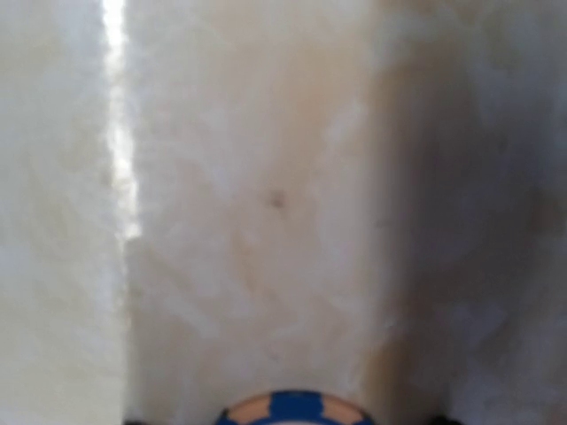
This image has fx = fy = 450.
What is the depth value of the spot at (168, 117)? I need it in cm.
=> The spot at (168, 117) lies at roughly 7.3 cm from the camera.
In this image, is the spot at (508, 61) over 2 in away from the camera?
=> Yes.
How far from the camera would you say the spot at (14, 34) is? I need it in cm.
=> The spot at (14, 34) has a depth from the camera of 6.8 cm.
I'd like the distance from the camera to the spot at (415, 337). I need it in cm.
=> The z-distance from the camera to the spot at (415, 337) is 8.5 cm.
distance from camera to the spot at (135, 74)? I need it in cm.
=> The camera sees the spot at (135, 74) at a depth of 7.1 cm.
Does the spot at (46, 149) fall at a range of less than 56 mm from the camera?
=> No.
